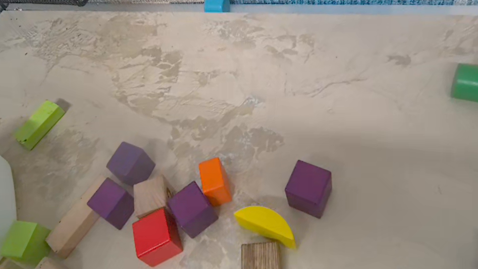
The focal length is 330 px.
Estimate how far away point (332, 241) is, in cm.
27.0
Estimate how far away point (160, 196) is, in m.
0.30
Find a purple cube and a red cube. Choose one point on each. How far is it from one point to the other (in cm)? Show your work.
Purple cube: pixel (308, 188), depth ≈ 26.8 cm
Red cube: pixel (153, 229), depth ≈ 28.4 cm
Gap across the image ≈ 13.3 cm
Depth gap = 28.4 - 26.8 = 1.6 cm
Distance = sqrt(gap across the image^2 + depth gap^2) = sqrt(13.3^2 + 1.6^2) = 13.4 cm
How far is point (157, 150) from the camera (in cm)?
37.0
